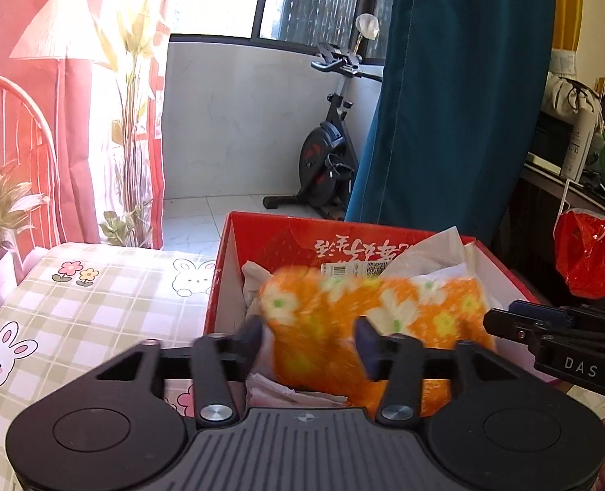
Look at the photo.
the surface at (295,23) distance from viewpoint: 1.70 metres.
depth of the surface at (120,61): 0.49 metres.
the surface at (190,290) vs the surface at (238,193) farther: The surface at (238,193).
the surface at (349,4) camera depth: 1.74 metres.
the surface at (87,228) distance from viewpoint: 0.52 metres.
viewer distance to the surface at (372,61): 1.78 metres.
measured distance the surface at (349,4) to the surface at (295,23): 0.48 metres.
